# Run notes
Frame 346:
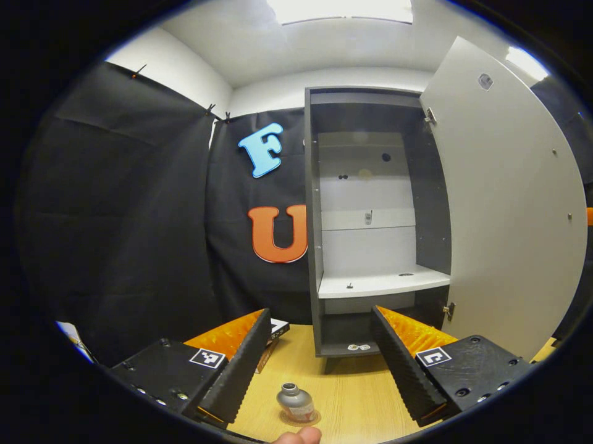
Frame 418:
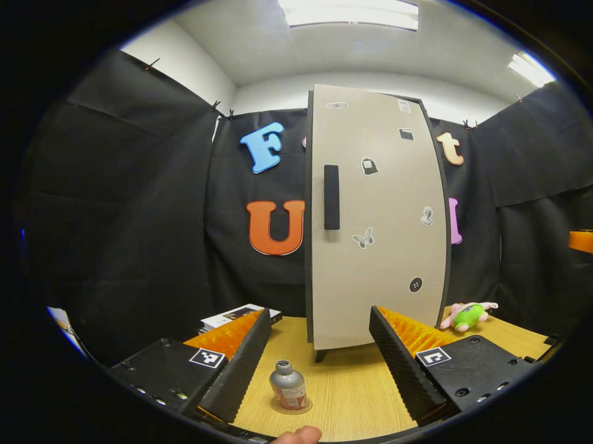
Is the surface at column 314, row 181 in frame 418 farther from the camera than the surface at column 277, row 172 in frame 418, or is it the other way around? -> The surface at column 277, row 172 in frame 418.
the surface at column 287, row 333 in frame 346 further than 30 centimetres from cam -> Yep.
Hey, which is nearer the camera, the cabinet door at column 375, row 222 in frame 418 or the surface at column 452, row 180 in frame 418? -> The cabinet door at column 375, row 222 in frame 418.
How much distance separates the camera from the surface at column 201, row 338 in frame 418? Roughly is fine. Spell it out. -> Nine centimetres.
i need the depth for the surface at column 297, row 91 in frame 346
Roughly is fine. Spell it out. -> One hundred twenty-nine centimetres.
